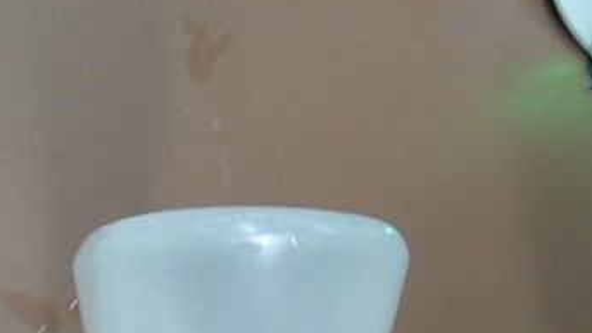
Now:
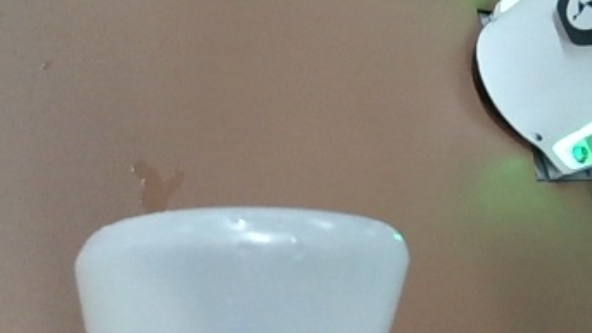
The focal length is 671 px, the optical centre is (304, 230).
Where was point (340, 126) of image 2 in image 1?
[397, 5]
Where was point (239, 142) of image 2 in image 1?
[291, 9]
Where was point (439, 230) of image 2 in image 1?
[481, 129]
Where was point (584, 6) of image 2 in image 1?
out of view
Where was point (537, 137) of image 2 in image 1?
out of view
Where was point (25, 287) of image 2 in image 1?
[63, 137]
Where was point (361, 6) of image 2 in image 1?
out of view
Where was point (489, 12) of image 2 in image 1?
out of view
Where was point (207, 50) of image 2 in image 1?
out of view
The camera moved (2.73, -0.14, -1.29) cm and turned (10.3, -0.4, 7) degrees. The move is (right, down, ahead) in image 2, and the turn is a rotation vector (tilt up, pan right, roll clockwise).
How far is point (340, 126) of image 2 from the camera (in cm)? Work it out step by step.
Same point in image 1: (397, 5)
Lens distortion: small
Without the rotation = (397, 5) rotated by (-10.3, 0.4, -7) degrees = (378, 123)
Disparity in x = 378 - 340 = 38 px
Pixels from centre = 378 - 304 = 74 px
Depth = (focal length · move right - pixels from centre · move ahead) / disparity = (671 · 2.73 - 74 · (-1.29)) / 38 = (1831.83 - (-95.46)) / 38 = 1927.29 / 38 = 50.7 cm
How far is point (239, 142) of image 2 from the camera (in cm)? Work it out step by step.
Same point in image 1: (291, 9)
Lens distortion: small
Without the rotation = (291, 9) rotated by (-10.3, 0.4, -7) degrees = (278, 139)
Disparity in x = 278 - 239 = 39 px
Pixels from centre = 278 - 304 = -26 px
Depth = (focal length · move right - pixels from centre · move ahead) / disparity = (671 · 2.73 - (-26) · (-1.29)) / 39 = (1831.83 - 33.54) / 39 = 1798.29 / 39 = 46.1 cm
